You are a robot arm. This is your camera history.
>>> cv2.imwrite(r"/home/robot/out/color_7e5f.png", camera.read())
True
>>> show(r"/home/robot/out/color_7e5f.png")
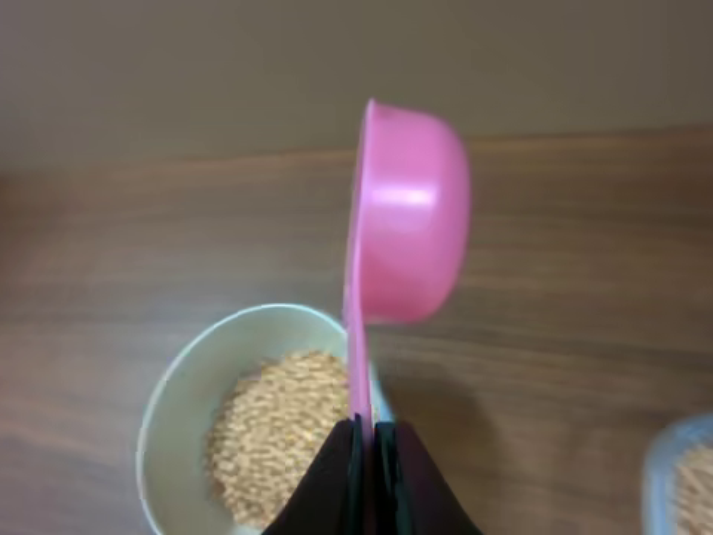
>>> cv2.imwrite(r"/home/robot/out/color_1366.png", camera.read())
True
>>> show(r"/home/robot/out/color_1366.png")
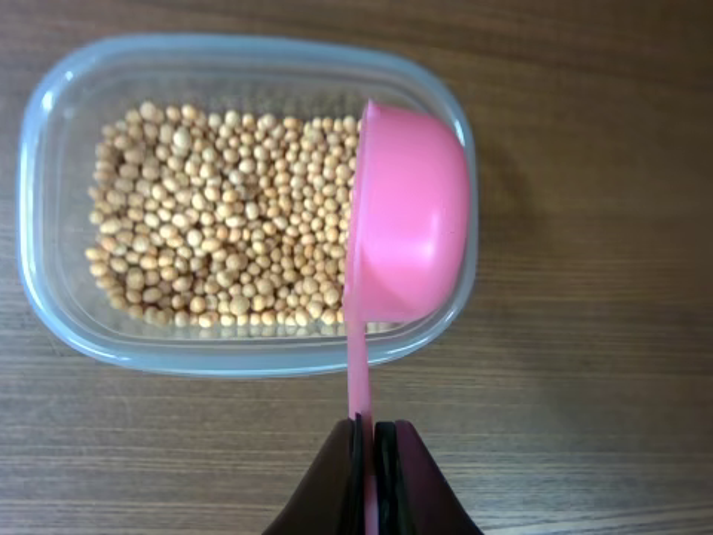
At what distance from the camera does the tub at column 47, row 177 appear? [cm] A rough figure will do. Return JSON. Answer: {"result_cm": 16}
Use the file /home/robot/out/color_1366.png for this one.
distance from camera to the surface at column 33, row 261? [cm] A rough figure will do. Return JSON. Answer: {"result_cm": 16}
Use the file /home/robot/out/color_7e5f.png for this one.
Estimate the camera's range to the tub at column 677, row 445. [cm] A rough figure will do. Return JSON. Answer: {"result_cm": 25}
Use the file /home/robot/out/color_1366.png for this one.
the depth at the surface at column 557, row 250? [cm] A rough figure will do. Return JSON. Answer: {"result_cm": 27}
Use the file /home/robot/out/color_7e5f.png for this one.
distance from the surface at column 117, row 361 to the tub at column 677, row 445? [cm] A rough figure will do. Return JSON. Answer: {"result_cm": 50}
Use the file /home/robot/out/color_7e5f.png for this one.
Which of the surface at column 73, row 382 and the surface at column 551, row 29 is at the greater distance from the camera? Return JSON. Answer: {"result": "surface at column 73, row 382"}
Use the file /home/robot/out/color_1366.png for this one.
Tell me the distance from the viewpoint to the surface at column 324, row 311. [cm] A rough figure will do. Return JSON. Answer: {"result_cm": 21}
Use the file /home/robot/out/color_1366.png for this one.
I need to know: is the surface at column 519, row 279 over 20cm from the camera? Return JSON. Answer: {"result": true}
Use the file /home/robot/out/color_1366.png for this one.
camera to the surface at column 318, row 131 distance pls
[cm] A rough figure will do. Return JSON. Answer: {"result_cm": 21}
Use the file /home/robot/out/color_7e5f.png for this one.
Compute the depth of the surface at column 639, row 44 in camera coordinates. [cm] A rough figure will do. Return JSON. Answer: {"result_cm": 38}
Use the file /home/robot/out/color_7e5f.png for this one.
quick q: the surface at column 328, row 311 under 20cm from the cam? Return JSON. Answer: {"result": false}
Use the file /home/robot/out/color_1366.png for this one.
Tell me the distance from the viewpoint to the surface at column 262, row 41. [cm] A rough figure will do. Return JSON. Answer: {"result_cm": 18}
